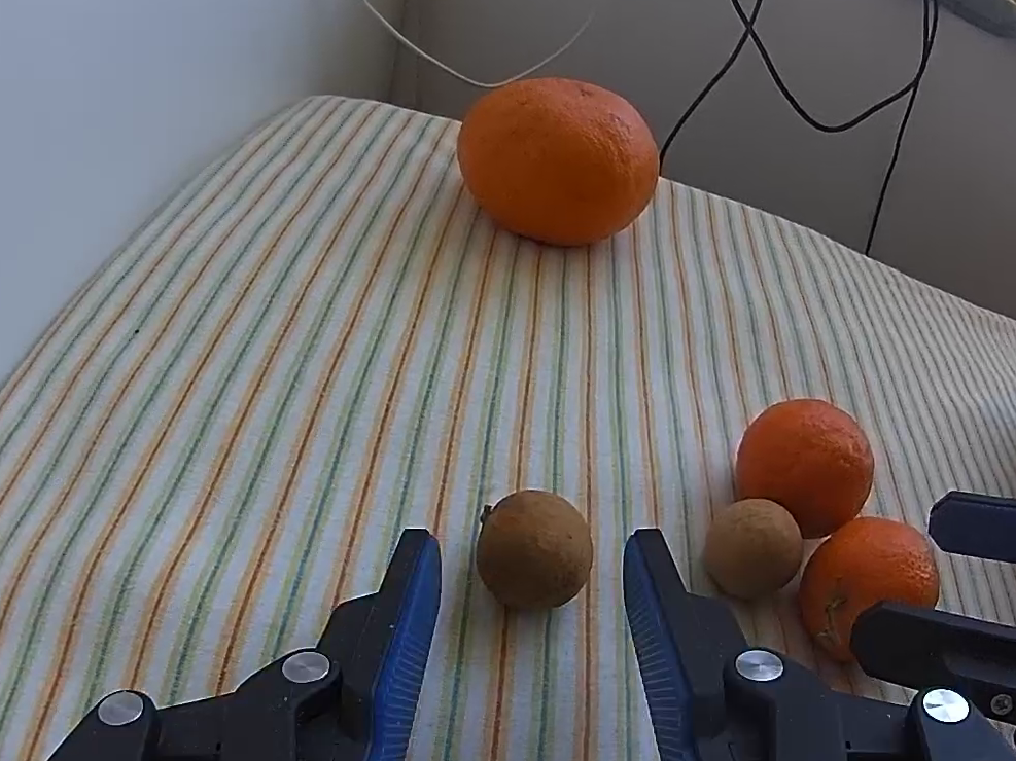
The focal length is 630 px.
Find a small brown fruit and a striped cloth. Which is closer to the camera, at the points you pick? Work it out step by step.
Small brown fruit: pixel (536, 550), depth ≈ 12.0 cm
Striped cloth: pixel (236, 369), depth ≈ 15.5 cm
Comparison: 12.0 < 15.5
Answer: small brown fruit
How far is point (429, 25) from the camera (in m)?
0.410
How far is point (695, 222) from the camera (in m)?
0.267
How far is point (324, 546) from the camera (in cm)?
12.9
